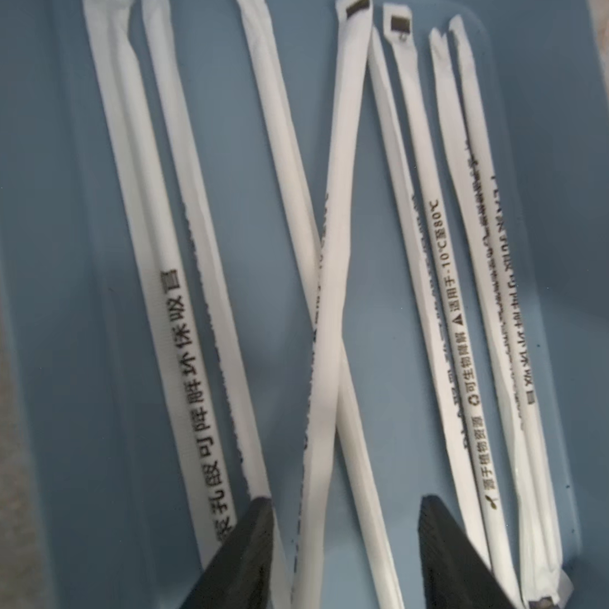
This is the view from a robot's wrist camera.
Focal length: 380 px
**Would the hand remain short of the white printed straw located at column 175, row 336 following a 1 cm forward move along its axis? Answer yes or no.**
Yes.

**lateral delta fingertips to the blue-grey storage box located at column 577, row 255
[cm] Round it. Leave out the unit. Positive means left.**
-9

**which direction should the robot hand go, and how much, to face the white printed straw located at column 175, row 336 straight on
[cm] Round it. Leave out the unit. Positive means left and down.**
[5, -3]

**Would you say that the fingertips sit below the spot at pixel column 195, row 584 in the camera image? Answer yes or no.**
No.

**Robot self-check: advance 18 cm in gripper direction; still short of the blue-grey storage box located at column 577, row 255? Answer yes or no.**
No.

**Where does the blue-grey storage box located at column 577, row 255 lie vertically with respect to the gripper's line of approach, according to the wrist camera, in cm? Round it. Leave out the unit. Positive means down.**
-3

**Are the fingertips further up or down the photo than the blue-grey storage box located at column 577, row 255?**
Down.

